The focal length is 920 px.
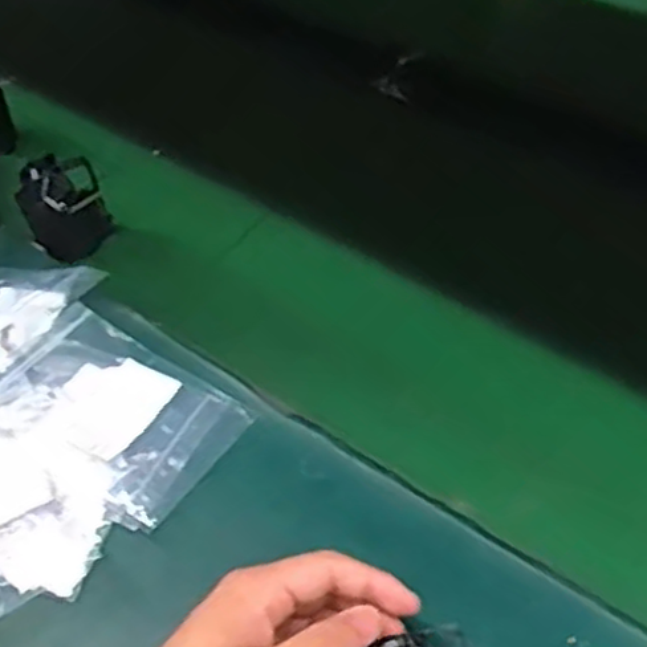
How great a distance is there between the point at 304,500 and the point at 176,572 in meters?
0.079

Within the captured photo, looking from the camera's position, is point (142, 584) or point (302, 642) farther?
point (142, 584)

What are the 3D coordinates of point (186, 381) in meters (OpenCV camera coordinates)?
(-0.086, 0.036, 0.572)

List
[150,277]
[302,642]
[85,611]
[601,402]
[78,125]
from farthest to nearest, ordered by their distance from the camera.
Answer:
[78,125], [150,277], [601,402], [85,611], [302,642]

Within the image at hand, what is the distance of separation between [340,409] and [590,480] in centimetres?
15.5

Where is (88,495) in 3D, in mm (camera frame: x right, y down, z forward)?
(-134, 98, 522)

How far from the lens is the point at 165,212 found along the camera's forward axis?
2.255ft

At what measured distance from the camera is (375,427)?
0.561 m

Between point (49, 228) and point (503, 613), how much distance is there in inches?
16.07

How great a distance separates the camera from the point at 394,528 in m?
0.495

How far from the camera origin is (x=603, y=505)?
0.512 m

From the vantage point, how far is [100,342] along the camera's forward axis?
23.27 inches

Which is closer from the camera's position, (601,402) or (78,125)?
(601,402)

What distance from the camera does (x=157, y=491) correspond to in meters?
0.524

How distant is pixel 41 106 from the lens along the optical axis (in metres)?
0.817

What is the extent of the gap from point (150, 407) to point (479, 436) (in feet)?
0.659

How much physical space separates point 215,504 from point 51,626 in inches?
4.16

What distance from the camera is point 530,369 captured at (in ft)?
1.866

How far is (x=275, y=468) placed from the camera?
1.694 feet

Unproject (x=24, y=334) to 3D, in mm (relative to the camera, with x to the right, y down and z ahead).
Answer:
(-195, 7, 600)

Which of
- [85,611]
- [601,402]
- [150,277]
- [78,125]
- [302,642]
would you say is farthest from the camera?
[78,125]

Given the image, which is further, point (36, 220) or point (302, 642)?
point (36, 220)

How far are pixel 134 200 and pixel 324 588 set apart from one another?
0.356 meters
